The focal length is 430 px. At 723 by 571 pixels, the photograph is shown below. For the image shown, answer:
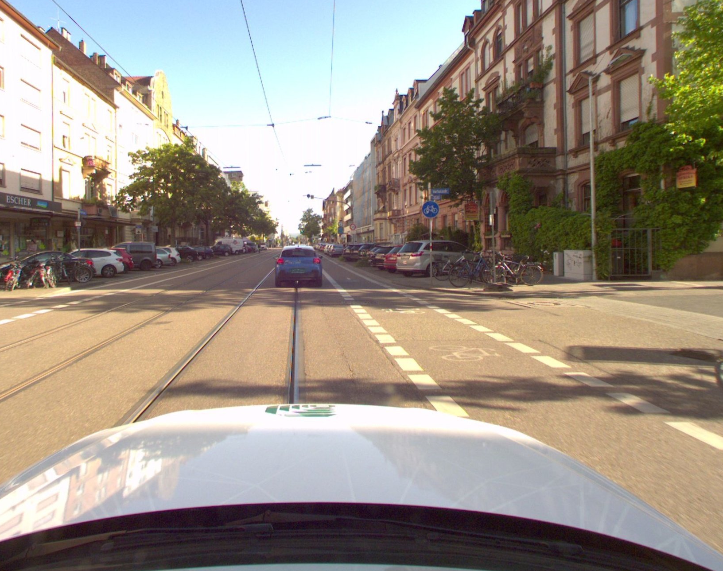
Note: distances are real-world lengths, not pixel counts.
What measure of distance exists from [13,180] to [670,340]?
30539 mm

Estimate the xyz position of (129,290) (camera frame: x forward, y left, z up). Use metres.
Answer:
(14.04, 8.18, -0.22)

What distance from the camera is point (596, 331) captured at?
26.6ft

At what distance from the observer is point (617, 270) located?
16477 mm

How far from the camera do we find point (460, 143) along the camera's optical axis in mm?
24170

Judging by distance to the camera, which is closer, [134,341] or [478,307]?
[134,341]

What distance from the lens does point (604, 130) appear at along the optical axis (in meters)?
19.0

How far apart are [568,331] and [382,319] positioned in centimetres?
316

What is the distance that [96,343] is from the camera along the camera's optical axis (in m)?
6.35

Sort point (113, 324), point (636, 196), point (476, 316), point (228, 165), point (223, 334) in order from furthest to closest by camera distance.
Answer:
point (228, 165) > point (636, 196) > point (476, 316) > point (113, 324) > point (223, 334)

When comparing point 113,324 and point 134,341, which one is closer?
point 134,341

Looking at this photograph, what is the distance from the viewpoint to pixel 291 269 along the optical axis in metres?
14.6

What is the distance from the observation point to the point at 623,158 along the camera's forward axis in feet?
57.4

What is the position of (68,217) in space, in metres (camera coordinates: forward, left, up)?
(25.40, 19.39, 4.33)

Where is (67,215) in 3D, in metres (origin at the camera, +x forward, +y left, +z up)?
(28.79, 22.08, 5.10)

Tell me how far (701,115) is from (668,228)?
391 centimetres

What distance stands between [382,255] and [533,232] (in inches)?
300

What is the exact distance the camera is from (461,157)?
2717 cm

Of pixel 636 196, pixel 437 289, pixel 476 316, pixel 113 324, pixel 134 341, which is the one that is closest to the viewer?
pixel 134 341

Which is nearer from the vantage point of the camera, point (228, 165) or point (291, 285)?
point (291, 285)

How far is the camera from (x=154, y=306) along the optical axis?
1033 cm

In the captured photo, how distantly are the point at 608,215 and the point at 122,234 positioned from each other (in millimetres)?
39771

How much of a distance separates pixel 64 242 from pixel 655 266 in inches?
1406
